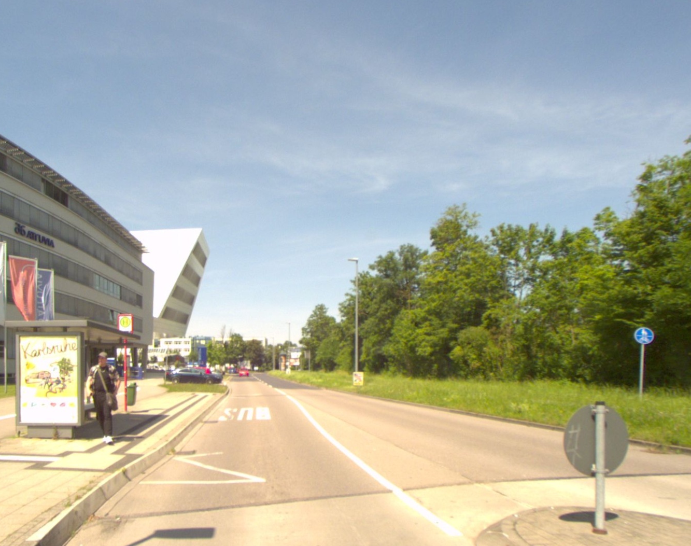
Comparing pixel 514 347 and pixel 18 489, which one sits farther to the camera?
pixel 514 347

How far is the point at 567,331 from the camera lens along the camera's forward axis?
31791 millimetres

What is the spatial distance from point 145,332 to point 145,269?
881 cm

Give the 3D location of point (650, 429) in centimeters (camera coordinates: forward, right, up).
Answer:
(1206, 684, -370)

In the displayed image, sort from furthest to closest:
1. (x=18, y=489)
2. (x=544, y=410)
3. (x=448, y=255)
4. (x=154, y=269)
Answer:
1. (x=154, y=269)
2. (x=448, y=255)
3. (x=544, y=410)
4. (x=18, y=489)

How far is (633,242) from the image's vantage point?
23.1m

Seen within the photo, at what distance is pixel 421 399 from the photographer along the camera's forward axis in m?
22.2

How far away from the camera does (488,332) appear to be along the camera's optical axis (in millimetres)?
36672

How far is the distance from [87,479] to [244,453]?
12.9ft

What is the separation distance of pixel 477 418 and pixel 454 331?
26.5m

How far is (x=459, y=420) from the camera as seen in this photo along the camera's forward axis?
16.6 m

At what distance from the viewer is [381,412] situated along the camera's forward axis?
60.6 feet

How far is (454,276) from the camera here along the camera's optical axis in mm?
46982

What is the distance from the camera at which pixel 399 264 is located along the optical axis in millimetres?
64304

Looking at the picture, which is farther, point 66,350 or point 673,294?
point 673,294

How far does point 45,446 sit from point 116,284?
4849 centimetres

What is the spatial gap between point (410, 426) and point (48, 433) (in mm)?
10074

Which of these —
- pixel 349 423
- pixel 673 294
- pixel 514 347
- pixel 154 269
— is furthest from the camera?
pixel 154 269

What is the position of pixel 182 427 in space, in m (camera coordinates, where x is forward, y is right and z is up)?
(11.56, -4.33, -4.02)

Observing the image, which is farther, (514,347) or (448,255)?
(448,255)

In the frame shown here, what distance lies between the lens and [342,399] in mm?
24965

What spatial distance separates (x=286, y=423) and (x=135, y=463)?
745 cm

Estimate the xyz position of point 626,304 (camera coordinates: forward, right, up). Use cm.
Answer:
(2508, 1248, -175)
